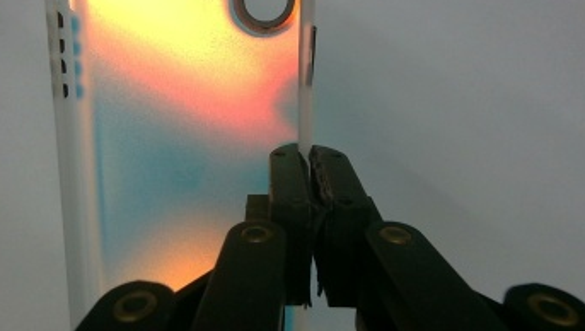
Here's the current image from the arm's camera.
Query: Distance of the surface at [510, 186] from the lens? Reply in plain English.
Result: Estimated at 181 millimeters.
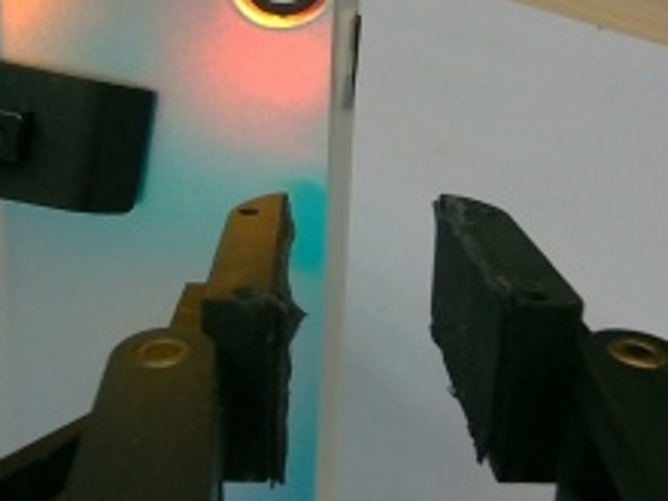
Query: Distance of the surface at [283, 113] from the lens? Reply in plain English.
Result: Estimated at 121 millimeters.
